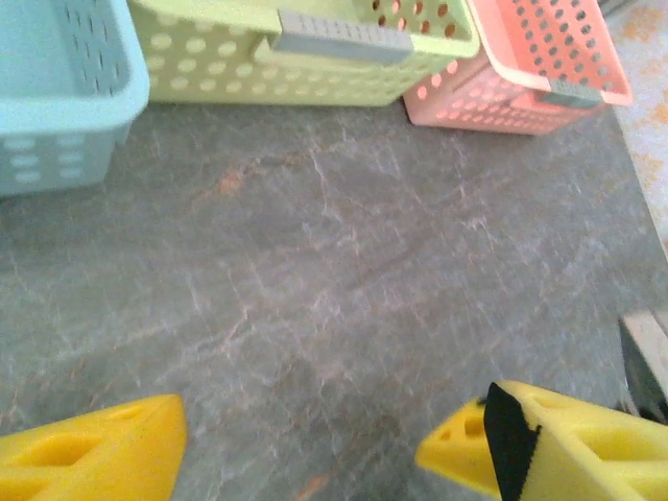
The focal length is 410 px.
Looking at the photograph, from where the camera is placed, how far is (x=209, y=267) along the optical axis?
0.697ft

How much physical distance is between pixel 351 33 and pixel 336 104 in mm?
94

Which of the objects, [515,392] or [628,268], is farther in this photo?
[628,268]

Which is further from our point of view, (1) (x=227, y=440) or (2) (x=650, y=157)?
(2) (x=650, y=157)

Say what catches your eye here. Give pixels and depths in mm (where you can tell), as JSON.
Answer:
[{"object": "green basket", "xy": [313, 63], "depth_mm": 216}, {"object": "pink basket", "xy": [522, 78], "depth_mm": 265}, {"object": "blue basket", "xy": [53, 94]}]

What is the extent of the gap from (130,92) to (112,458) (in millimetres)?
107

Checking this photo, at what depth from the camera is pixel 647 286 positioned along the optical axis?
467 mm

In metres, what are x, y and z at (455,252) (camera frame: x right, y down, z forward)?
(0.097, 0.000, 0.313)

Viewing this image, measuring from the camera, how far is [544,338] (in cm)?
34.2

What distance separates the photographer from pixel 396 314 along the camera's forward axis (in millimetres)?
267

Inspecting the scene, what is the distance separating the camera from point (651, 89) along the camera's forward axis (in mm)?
608

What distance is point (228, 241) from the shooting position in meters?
0.22

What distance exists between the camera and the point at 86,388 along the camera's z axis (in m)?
0.17

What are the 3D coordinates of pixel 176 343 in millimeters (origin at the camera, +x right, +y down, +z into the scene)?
(-72, 44, 195)

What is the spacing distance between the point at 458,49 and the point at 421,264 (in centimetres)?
13.8

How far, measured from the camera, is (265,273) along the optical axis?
0.748ft

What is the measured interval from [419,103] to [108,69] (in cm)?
22.3

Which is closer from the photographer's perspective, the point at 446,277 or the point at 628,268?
the point at 446,277
